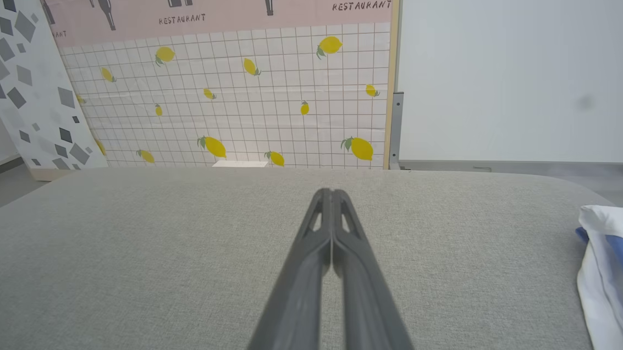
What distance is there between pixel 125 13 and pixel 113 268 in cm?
100.0

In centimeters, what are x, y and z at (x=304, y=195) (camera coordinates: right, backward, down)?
(-0.9, -41.5, 3.2)

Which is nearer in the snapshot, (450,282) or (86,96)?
(450,282)

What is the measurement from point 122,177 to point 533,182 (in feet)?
2.488

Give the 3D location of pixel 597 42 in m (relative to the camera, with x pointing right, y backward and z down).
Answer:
(0.965, -0.826, -0.448)

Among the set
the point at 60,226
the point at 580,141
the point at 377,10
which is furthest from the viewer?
the point at 580,141

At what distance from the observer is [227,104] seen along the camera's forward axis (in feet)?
3.342

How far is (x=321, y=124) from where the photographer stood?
38.57 inches

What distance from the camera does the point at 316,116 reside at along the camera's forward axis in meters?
0.969

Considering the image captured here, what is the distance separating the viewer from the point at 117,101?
1105 mm

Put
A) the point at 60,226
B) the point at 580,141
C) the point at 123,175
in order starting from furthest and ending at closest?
the point at 580,141
the point at 123,175
the point at 60,226

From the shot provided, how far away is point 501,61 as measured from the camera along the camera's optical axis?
91.4 centimetres

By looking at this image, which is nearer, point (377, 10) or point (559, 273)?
point (559, 273)

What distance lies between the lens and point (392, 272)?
27.6 centimetres

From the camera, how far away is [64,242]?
36.6 centimetres

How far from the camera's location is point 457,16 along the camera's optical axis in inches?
34.57

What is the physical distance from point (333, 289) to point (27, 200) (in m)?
0.620

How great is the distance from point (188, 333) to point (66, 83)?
1.345m

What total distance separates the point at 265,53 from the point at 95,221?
2.329ft

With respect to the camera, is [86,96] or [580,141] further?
[86,96]

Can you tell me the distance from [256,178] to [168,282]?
0.756 feet

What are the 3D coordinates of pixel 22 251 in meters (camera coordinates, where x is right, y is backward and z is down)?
(-0.387, -0.360, 0.103)

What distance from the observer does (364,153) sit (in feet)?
3.264
